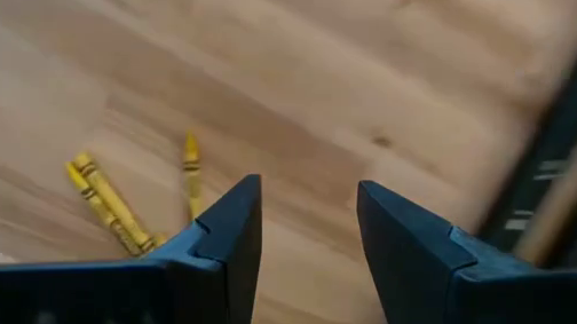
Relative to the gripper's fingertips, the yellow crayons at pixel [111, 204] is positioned 12.1 centimeters left, 7.2 centimeters down and 10.9 centimeters forward.
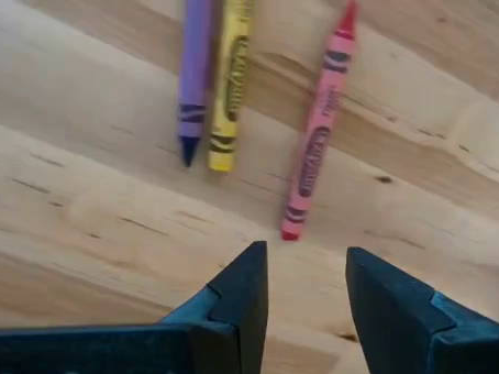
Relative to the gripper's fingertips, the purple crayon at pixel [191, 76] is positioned 4.2 centimeters left, 5.2 centimeters up and 3.5 centimeters forward.
